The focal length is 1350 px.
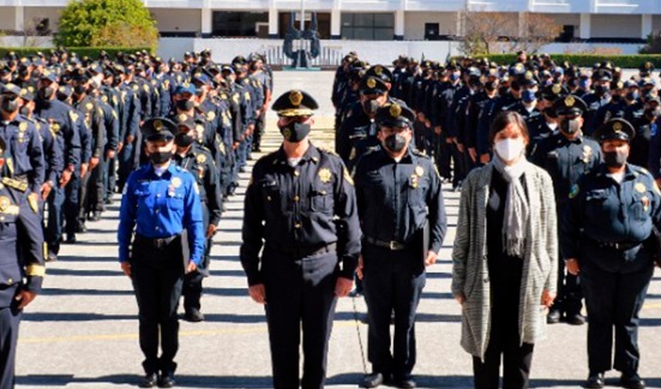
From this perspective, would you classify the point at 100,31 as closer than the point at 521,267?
No

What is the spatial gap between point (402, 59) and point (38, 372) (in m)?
22.9

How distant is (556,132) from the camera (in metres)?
12.0

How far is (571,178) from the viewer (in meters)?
11.3

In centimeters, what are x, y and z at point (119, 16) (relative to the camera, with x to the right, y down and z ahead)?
(-1046, -882, 6644)

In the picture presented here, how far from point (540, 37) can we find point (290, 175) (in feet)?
242

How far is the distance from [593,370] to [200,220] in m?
2.78

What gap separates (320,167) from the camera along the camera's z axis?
7899mm

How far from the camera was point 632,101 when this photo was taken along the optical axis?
1595 centimetres

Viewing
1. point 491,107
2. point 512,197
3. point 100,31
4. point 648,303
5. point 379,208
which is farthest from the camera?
point 100,31

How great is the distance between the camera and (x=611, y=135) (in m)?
9.13

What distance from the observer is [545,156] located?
11.8m

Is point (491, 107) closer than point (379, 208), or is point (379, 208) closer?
point (379, 208)

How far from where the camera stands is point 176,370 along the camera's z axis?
30.9 ft

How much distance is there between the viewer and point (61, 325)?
1078 cm

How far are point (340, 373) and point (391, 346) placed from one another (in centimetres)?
41

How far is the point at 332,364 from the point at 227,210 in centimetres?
894

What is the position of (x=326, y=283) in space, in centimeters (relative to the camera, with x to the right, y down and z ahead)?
(-2, 51, 781)

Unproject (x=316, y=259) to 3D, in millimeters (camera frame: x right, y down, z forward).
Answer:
(-84, 376, 7798)

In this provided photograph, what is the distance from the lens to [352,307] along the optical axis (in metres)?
11.7

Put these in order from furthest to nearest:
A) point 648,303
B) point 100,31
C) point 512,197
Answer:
point 100,31
point 648,303
point 512,197

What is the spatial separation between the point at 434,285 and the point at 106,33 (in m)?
54.1

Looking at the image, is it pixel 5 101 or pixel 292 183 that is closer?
pixel 292 183
